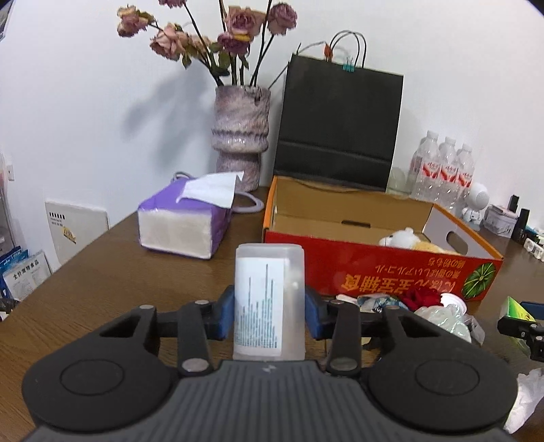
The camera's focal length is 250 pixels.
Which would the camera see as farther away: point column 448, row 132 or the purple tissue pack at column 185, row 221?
I'd go with point column 448, row 132.
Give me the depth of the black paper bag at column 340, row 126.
That's 496mm.
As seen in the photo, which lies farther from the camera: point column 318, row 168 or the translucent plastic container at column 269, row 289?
Point column 318, row 168, it's more distant.
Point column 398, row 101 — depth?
Maybe 444mm.
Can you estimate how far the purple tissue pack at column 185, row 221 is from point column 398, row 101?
Estimated: 483mm.
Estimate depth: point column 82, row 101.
623mm from the camera.
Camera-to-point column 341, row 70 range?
It's roughly 458mm from the lens.
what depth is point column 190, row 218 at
It's 286mm away.
